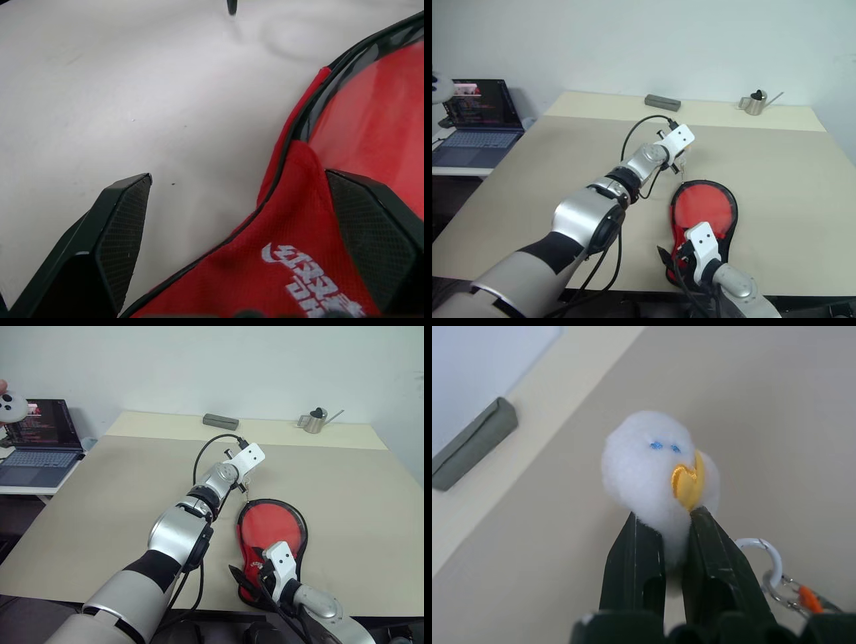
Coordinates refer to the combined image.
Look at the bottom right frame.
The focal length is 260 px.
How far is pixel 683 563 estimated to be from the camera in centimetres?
7.3

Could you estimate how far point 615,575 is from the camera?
61mm

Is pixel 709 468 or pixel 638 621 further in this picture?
pixel 709 468

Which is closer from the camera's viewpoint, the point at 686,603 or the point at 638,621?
the point at 638,621

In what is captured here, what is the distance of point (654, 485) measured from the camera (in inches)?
2.82

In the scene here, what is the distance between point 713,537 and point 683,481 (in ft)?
0.058

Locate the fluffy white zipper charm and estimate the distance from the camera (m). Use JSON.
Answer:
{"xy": [651, 468], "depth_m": 0.074}

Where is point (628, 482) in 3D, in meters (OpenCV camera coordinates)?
(-0.004, -0.001, 0.074)

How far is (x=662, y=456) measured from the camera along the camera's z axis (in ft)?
0.251

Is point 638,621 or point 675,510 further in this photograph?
point 675,510

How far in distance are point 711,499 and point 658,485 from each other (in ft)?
0.088

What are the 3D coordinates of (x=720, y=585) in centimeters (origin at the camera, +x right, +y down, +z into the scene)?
(1.8, 2.3, 6.1)

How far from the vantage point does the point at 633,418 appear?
89 millimetres

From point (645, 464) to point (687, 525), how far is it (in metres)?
0.021

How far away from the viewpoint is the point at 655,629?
0.051m

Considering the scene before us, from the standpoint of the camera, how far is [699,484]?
0.262 feet

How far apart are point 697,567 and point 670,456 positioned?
0.105 ft

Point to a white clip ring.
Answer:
[763, 554]

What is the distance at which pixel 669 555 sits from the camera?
71 millimetres
